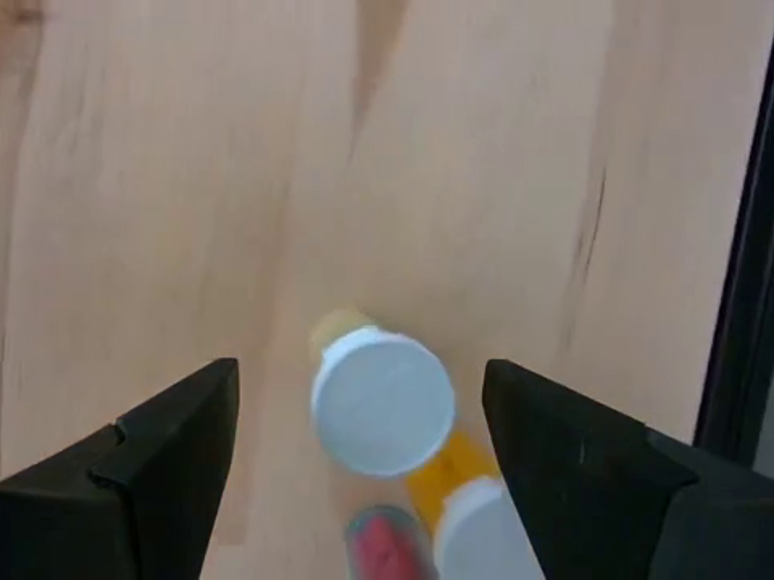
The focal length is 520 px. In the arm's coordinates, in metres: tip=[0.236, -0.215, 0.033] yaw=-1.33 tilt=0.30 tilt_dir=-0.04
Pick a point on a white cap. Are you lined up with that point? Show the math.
White cap: pixel (382, 411)
Going straight down, the gripper lands at: (372, 385)
Gap right in the picture ~ 0.000 m
Gap up in the picture ~ -0.002 m
Picture right, in the arm's axes = (cos(yaw), sin(yaw)) = (cos(-1.33), sin(-1.33)) = (0.238, -0.971)
Picture up, in the arm's axes = (-sin(yaw), cos(yaw)) = (0.971, 0.238)
Move = gap right * picture right + gap up * picture up = 0.000 * (0.238, -0.971) + (-0.002) * (0.971, 0.238) = (-0.002, 0.000) m
New position = tip + move = (0.236, -0.215) + (-0.002, 0.000) = (0.234, -0.215) m
Length of the move = sqrt((-0.002)**2 + 0.000**2) = 0.002 m
Lined up (within 0.02 m)? 0.002 < 0.02, so yes
